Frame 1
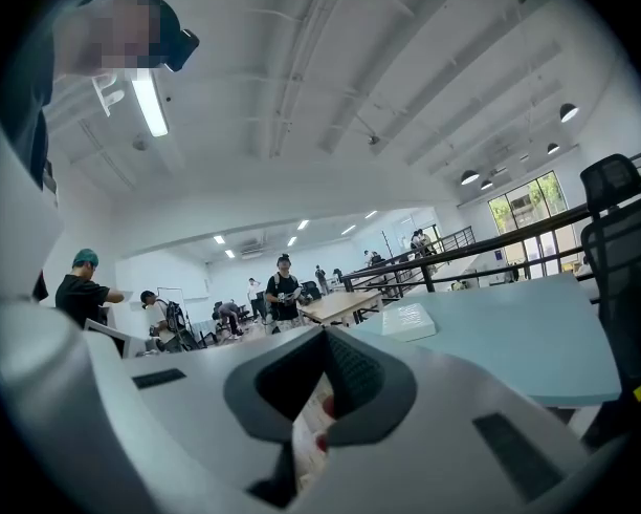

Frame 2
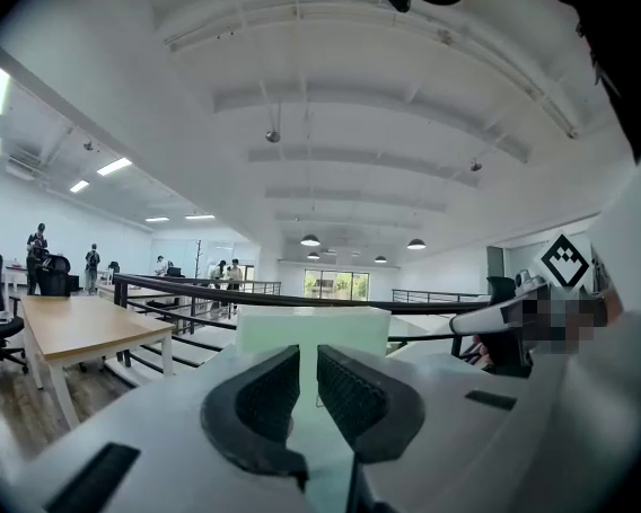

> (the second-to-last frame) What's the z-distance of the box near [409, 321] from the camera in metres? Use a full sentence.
Along the camera's viewing axis, the box near [409, 321] is 0.7 m out.
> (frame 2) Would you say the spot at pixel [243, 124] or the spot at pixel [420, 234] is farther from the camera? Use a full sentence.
Between the spot at pixel [243, 124] and the spot at pixel [420, 234], the greater distance from the camera belongs to the spot at pixel [420, 234].
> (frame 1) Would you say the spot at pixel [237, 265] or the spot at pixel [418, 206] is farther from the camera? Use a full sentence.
Comparing the spot at pixel [418, 206] and the spot at pixel [237, 265], the more distant object is the spot at pixel [237, 265].
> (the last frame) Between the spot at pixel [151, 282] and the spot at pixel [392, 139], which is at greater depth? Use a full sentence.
Between the spot at pixel [151, 282] and the spot at pixel [392, 139], the one lying at greater depth is the spot at pixel [392, 139].
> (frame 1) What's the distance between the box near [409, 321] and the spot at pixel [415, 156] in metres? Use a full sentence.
Taking depth into account, the box near [409, 321] and the spot at pixel [415, 156] are 5.2 m apart.
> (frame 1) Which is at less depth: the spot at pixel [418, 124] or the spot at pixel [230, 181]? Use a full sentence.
Of the two, the spot at pixel [418, 124] and the spot at pixel [230, 181], the one nearest the camera is the spot at pixel [230, 181].
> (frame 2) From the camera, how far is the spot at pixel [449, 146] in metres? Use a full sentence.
Along the camera's viewing axis, the spot at pixel [449, 146] is 2.6 m out.
